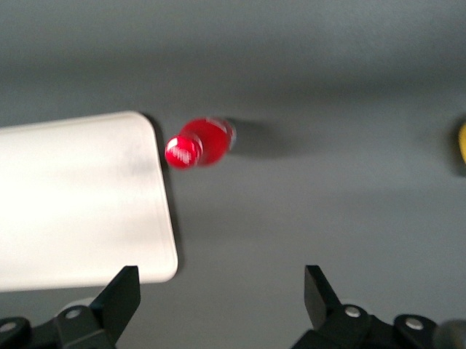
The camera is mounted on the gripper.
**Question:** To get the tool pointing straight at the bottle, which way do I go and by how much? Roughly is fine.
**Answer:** 18 mm left, 73 mm up

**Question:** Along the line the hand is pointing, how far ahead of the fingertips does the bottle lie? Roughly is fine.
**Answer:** 113 mm

